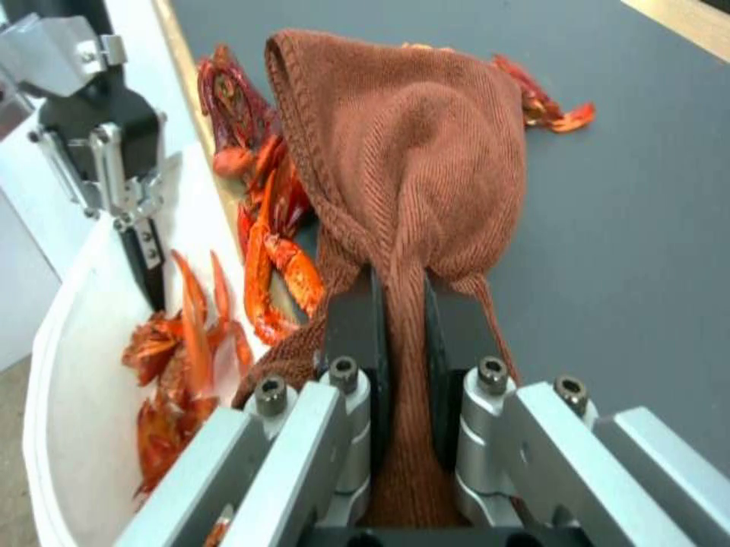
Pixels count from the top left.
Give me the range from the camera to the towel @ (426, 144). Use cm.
13.9 centimeters

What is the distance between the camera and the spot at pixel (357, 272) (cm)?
12.7 centimeters

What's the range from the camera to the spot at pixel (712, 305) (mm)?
165 millimeters

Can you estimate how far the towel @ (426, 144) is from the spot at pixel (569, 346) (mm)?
83 millimeters

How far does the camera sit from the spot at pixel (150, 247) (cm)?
27.3 centimeters

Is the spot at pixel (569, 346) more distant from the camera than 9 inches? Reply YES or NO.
NO

